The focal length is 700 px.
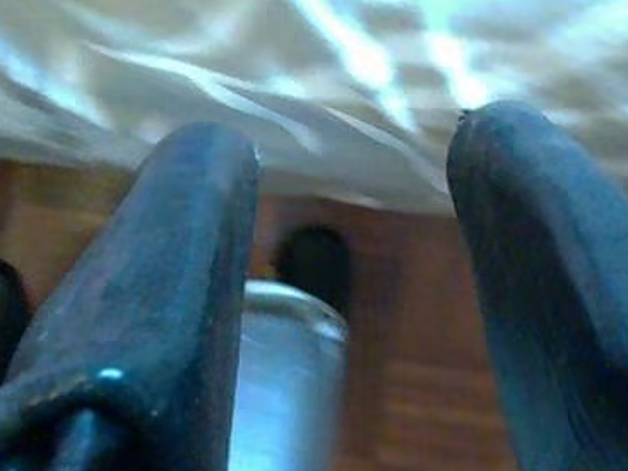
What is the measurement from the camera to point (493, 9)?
249 millimetres

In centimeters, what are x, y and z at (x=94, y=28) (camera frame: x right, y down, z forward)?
(-8.7, -8.2, 27.0)

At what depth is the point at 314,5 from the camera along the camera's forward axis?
251mm

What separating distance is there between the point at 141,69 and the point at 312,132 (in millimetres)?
77

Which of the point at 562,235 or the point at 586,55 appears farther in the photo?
the point at 586,55

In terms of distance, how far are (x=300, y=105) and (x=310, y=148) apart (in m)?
0.03

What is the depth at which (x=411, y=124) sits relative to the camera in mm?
288

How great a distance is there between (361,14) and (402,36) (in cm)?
1.8

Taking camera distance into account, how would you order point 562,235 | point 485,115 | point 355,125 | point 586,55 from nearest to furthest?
point 562,235, point 485,115, point 586,55, point 355,125

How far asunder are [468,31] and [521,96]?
3.8cm

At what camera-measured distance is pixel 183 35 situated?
26.6 cm

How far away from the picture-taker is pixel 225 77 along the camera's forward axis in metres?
0.28

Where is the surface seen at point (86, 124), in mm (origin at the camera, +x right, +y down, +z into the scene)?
(-108, -53, 324)

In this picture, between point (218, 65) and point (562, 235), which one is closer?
point (562, 235)

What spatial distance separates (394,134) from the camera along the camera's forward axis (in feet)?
0.97

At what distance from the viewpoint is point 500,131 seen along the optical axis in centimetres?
8.4

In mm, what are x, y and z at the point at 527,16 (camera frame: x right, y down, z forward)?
(80, -83, 249)

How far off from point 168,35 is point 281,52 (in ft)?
0.15

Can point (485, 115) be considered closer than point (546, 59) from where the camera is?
Yes

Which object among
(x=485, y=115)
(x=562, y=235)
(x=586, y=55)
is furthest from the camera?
(x=586, y=55)

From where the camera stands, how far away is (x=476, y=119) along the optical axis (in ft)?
0.30

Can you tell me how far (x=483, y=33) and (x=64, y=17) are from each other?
0.16 m

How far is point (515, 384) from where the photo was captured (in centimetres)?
7.6
